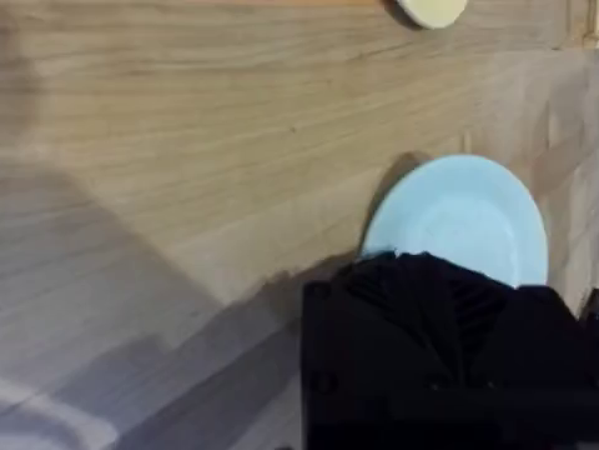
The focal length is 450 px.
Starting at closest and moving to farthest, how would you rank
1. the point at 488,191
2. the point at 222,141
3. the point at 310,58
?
the point at 222,141 → the point at 310,58 → the point at 488,191

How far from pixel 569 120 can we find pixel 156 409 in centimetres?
52.1

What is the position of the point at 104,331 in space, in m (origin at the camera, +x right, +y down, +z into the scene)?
(-0.050, 0.027, 0.116)

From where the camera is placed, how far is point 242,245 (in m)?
0.15

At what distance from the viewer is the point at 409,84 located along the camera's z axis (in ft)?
0.73

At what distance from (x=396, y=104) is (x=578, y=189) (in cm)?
46.8

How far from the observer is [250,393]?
0.16m

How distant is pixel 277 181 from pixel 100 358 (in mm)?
79

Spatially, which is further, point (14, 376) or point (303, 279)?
point (303, 279)

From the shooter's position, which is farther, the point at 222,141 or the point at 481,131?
the point at 481,131

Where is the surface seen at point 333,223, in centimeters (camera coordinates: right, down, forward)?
(1.4, -0.1, 18.7)

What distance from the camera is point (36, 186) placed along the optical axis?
10.0 centimetres

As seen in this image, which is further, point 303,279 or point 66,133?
point 303,279

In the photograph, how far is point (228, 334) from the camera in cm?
14.9

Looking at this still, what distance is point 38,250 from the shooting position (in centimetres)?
10.2

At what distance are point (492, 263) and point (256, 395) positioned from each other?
132 millimetres

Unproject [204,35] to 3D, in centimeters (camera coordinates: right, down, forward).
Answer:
(-2.7, -5.4, 13.0)

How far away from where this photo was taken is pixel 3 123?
94 millimetres

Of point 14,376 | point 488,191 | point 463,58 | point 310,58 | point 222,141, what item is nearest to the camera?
point 14,376

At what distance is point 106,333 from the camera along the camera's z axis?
116 millimetres

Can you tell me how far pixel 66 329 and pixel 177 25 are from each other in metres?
0.08

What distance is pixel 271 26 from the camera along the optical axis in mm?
150

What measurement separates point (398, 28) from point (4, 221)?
0.18 metres
